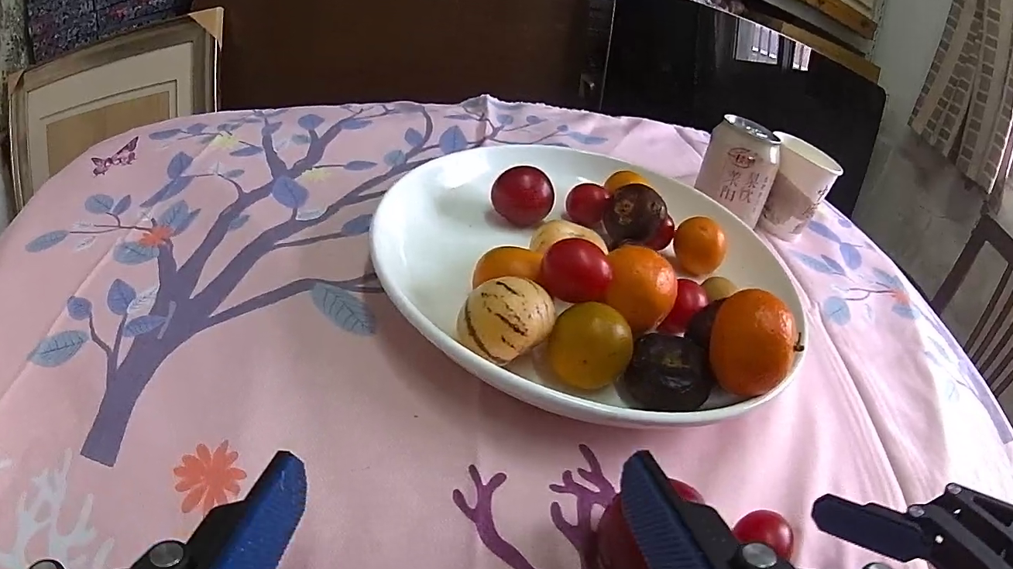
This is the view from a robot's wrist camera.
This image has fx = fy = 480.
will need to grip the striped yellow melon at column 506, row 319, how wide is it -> 1.3 inches
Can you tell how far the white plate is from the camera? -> 11.2 inches
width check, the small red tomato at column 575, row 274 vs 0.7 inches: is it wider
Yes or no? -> yes
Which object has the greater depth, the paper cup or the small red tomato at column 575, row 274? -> the paper cup
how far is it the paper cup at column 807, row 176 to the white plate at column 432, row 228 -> 12.3 inches
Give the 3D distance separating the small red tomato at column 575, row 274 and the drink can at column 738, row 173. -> 9.2 inches
